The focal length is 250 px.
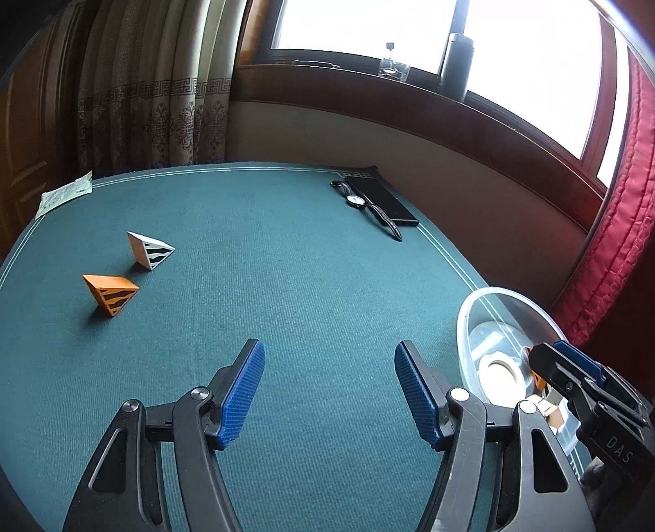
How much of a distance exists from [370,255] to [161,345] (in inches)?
9.99

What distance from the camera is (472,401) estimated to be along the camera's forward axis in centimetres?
6.7

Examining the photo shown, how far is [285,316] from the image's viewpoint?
0.722ft

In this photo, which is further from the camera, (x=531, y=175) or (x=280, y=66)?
(x=280, y=66)

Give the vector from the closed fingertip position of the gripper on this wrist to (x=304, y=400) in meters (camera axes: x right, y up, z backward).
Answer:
(-0.017, -0.055, -0.038)

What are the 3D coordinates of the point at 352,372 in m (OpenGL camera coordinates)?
(0.020, -0.077, -0.193)

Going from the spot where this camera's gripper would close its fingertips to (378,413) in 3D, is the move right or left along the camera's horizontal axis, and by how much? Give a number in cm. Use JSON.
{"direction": "right", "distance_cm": 3.9}

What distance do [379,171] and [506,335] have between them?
461mm

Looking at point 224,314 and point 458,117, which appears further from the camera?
point 458,117

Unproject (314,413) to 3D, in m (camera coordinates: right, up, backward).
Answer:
(-0.009, -0.098, -0.162)

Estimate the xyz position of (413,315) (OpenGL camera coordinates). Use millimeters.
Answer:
(91, -40, -253)

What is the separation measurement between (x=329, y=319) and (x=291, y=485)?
147 mm

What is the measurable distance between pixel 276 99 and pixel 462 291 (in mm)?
613

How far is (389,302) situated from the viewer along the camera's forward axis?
0.853 feet

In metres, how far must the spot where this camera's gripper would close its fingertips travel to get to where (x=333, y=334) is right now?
0.09

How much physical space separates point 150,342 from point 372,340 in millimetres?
195

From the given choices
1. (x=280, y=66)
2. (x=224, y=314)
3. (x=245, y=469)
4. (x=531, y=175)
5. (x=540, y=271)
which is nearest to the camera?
(x=245, y=469)

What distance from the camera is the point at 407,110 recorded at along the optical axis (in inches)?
17.61

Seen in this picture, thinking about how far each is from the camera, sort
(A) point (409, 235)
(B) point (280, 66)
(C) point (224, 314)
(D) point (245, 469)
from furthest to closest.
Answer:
(B) point (280, 66) → (A) point (409, 235) → (C) point (224, 314) → (D) point (245, 469)

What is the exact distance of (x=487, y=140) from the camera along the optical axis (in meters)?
0.41

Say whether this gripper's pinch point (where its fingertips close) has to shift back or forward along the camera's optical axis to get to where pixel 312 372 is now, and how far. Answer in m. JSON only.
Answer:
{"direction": "forward", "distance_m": 0.056}

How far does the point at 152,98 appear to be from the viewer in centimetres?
43.3

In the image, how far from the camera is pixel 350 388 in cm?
18.2

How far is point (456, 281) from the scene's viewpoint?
31.5 centimetres

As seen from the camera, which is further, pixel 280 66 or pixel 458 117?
pixel 280 66

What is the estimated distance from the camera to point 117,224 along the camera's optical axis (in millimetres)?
256

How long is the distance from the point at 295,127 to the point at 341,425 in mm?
639
